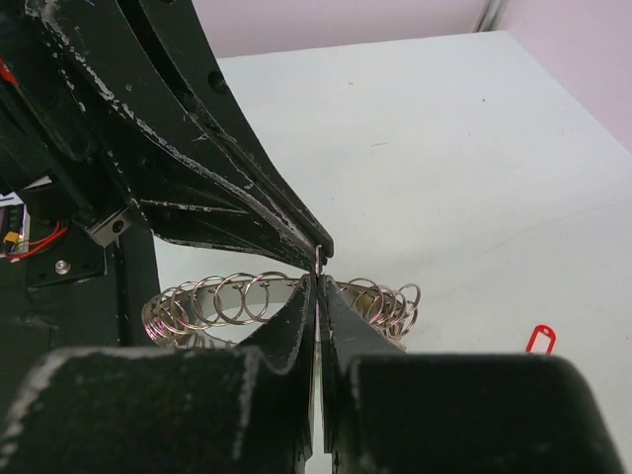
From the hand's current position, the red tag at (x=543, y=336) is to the right.
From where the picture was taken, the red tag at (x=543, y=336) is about 40.5 cm away.
